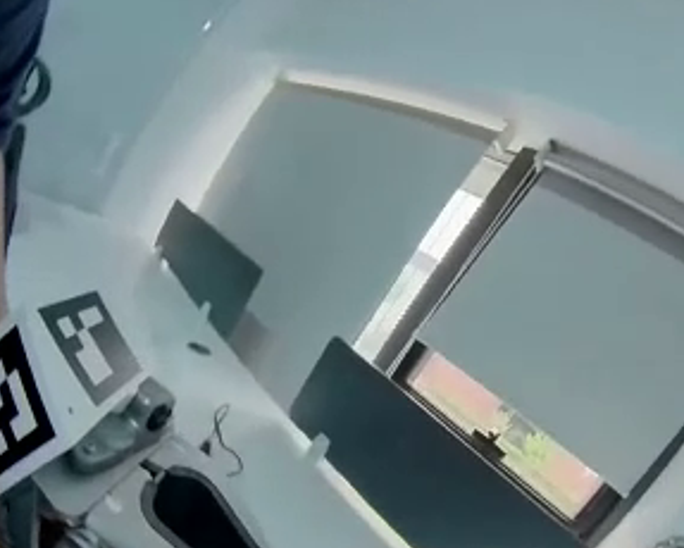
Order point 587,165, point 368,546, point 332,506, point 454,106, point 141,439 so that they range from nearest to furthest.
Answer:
1. point 141,439
2. point 368,546
3. point 332,506
4. point 587,165
5. point 454,106

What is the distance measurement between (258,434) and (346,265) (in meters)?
0.604

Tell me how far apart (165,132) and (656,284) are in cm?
200.5

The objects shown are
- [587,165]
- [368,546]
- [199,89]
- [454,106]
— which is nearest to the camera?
[368,546]

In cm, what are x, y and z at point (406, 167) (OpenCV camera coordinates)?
(19.2, -34.1, 117.3)

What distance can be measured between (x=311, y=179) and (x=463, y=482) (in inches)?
46.42

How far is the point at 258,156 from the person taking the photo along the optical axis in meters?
1.704

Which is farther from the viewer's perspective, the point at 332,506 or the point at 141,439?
the point at 332,506

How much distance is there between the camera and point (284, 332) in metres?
1.250

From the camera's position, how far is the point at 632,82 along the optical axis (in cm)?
71.6

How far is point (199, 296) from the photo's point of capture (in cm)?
127.4

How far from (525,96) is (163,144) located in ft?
5.134

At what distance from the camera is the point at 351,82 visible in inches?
57.50

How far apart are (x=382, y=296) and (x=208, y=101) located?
1.377m

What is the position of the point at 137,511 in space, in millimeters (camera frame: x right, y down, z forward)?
(-111, 108, 152)

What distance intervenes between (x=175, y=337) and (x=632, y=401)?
1182 mm

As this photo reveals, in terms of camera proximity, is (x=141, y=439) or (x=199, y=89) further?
(x=199, y=89)

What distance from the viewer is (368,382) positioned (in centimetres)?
73.2

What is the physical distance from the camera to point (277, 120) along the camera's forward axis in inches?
67.63

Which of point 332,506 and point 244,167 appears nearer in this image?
point 332,506

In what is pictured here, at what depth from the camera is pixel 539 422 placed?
2.364 feet

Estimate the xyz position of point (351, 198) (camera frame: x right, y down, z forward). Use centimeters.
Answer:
(2.8, -25.0, 126.1)

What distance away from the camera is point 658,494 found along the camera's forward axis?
448 mm
